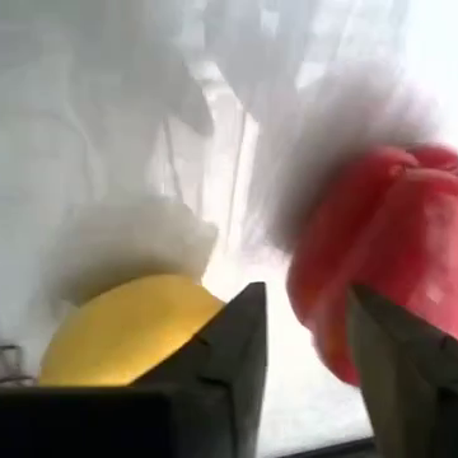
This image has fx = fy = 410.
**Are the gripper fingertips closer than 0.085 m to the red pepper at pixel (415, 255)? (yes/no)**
Yes

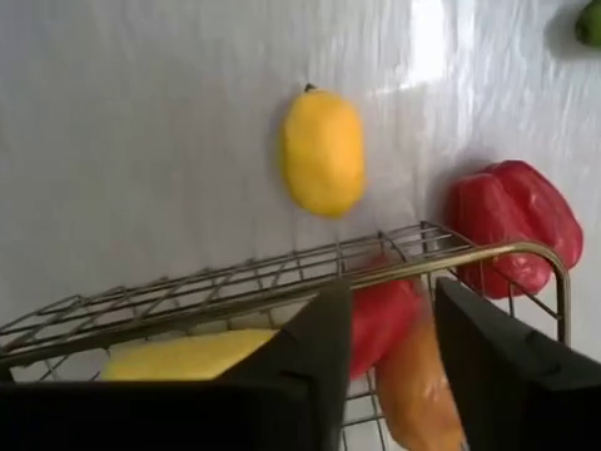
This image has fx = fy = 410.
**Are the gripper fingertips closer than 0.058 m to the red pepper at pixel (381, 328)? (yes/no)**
No

